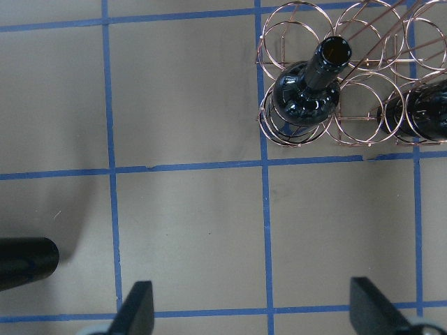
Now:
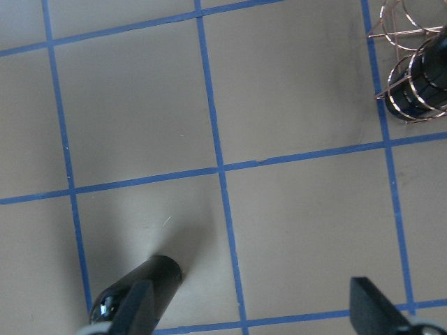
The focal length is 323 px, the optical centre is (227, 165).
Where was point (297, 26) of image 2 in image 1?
[194, 45]
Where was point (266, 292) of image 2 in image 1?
hidden
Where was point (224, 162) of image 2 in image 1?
[116, 165]
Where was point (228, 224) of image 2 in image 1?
[114, 223]
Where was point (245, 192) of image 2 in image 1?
[133, 194]
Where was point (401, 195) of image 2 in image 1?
[272, 210]
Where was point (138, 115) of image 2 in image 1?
[38, 111]
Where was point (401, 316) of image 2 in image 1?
on the gripper
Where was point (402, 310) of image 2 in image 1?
[262, 314]
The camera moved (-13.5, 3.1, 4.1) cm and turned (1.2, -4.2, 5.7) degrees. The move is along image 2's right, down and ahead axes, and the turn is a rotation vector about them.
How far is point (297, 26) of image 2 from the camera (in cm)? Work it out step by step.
Match in image 1: (194, 45)
Lens distortion: small
Without the rotation = (194, 45) rotated by (-1.2, 4.2, -5.7) degrees = (207, 56)
Disparity in x = 207 - 297 = -90 px
Pixels from centre = 207 - 227 = -20 px
Depth = (focal length × move right - pixels from centre × move ahead) / disparity = (323 × (-13.5) - (-20) × 4.1) / (-90) = (-4360.5 - (-82)) / (-90) = -4278.5 / (-90) = 47.5 cm
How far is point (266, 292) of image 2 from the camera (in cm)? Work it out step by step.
Match in image 1: hidden, so can't triangulate
Depth ≈ 48.5 cm
